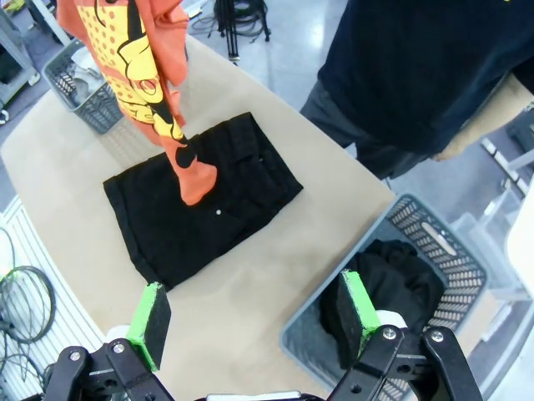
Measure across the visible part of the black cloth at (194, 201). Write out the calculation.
Physical span: about 32.8 cm
Opposite edges: (125, 242), (276, 153)
Apparent span = sqrt((276 - 125)^2 + (242 - 153)^2) = 175 px
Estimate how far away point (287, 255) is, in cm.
53.5
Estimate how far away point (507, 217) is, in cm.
142.5
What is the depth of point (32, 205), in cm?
56.8
